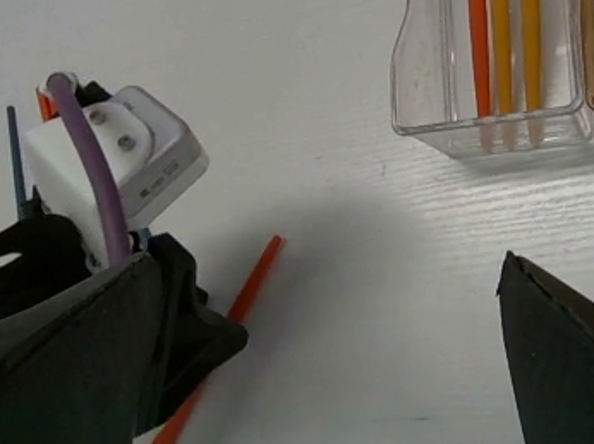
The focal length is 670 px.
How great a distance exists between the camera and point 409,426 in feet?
1.101

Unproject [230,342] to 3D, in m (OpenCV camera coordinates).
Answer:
(-0.034, 0.063, 0.363)

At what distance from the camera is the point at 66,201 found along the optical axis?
10.27 inches

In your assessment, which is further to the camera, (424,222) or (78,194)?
(424,222)

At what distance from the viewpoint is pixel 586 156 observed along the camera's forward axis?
30.6 centimetres

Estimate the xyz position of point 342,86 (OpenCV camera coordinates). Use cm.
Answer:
(2.6, -7.7, 37.7)

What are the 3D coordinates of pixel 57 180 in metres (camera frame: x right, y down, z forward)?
(-0.086, -0.015, 0.251)

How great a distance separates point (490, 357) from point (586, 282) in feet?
0.191

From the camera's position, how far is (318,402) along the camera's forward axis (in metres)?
0.362

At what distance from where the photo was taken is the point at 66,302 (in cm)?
11.5

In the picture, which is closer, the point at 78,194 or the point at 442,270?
the point at 78,194

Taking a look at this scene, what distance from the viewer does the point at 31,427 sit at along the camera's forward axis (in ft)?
0.314

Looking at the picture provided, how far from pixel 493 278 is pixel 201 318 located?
0.142 metres

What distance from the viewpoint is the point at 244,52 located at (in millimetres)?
414

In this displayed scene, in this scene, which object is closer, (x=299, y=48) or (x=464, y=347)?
(x=464, y=347)

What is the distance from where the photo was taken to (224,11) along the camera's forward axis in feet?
1.397

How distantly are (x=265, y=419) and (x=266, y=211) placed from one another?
11.6cm

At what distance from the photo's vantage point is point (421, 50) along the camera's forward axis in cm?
35.3

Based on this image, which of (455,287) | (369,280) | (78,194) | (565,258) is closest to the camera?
(78,194)

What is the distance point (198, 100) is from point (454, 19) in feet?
0.553

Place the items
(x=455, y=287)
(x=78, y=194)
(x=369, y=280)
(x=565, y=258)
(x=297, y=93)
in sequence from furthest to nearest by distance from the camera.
(x=297, y=93) > (x=369, y=280) > (x=455, y=287) > (x=565, y=258) > (x=78, y=194)

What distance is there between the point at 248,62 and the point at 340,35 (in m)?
0.063

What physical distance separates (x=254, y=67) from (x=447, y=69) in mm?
122
